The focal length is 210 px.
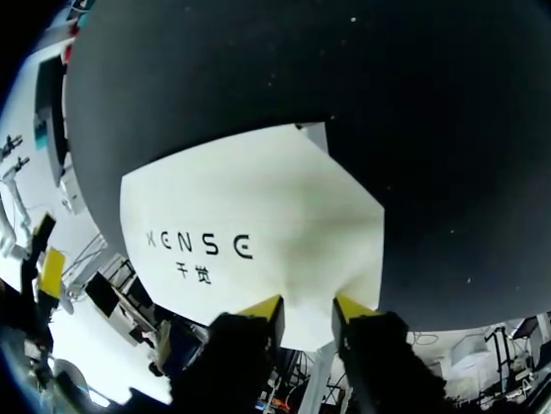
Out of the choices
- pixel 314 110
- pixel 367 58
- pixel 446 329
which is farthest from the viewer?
pixel 446 329

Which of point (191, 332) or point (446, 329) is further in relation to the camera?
point (191, 332)

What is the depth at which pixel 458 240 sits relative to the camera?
0.355 ft

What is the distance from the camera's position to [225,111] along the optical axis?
0.140 metres

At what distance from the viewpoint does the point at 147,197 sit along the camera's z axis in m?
0.164

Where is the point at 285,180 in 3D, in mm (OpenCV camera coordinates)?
(5, -14, 109)

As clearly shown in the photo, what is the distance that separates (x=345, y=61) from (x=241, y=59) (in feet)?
0.227

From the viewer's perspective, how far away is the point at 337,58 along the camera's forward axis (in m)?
0.094

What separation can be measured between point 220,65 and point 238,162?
3.19 inches

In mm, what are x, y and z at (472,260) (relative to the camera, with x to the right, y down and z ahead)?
(159, 43, 108)

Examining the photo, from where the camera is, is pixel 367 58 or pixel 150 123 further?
pixel 150 123

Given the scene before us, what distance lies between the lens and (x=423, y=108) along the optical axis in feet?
0.283

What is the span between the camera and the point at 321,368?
733mm

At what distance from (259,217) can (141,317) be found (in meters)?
1.880

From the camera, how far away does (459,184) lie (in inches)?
3.69

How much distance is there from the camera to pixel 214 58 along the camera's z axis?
0.399 ft

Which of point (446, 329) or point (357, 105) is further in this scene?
point (446, 329)

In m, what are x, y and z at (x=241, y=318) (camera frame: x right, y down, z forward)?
(-0.016, 0.049, 0.082)

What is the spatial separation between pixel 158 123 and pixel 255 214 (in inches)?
5.80

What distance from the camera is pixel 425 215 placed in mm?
114

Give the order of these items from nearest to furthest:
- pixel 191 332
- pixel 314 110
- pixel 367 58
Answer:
pixel 367 58, pixel 314 110, pixel 191 332

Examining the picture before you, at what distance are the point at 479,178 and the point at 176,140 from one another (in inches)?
9.60

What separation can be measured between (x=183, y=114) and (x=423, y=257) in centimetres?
23.1
